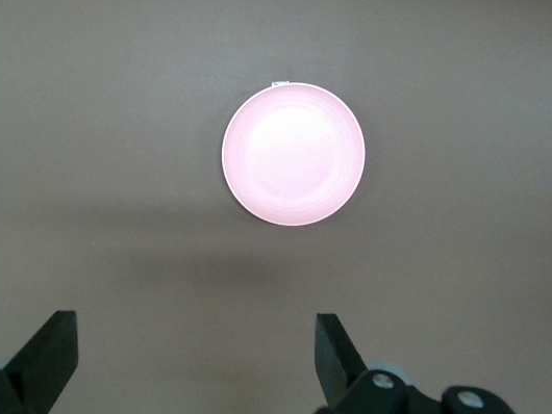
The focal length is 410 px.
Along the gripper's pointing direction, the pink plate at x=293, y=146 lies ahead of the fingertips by 0.416 meters.
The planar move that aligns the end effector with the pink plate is 0.109 meters right and 0.058 meters up.
